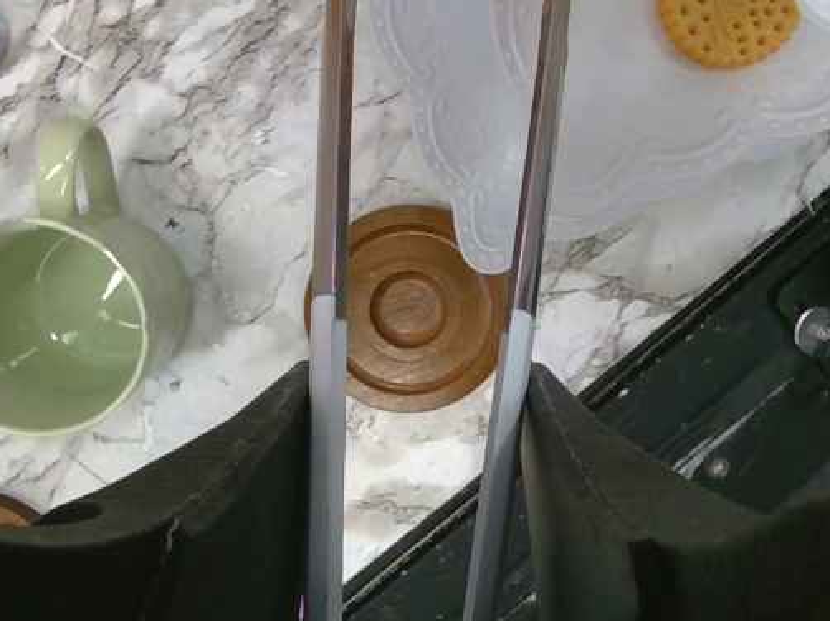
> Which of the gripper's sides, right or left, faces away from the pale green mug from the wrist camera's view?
right
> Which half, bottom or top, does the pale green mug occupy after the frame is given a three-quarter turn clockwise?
bottom
